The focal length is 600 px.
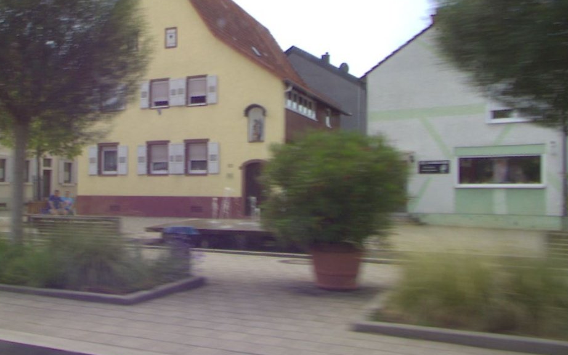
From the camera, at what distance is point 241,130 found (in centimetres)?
2692

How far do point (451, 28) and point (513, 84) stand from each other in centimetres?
75

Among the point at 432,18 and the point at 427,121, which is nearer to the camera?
the point at 432,18

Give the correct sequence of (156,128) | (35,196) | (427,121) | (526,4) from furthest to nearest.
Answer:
1. (156,128)
2. (427,121)
3. (35,196)
4. (526,4)

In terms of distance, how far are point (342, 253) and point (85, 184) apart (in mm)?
23872

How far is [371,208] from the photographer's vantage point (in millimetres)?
7793

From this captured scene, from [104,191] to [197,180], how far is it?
5123 millimetres

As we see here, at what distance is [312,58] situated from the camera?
1706 inches

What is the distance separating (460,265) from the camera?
19.4ft

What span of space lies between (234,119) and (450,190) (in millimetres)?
9167

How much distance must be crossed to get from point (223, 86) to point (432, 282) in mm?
22307

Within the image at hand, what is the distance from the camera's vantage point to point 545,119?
257 inches

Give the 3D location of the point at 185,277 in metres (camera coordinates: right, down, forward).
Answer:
(-1.28, 1.24, 7.76)

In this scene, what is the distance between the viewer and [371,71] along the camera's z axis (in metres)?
27.0

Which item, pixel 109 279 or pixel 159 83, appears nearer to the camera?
pixel 109 279

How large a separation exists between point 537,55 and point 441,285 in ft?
6.64

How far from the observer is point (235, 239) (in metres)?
14.8

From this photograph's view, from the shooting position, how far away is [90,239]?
7215mm

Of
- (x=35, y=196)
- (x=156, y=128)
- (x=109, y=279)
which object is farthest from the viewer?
(x=156, y=128)

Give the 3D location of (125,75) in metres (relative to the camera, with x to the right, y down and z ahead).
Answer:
(-2.11, -1.33, 7.90)

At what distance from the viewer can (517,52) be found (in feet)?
18.5

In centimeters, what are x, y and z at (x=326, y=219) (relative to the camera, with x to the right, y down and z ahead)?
(54, 53, 828)

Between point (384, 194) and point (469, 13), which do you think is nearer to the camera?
point (469, 13)
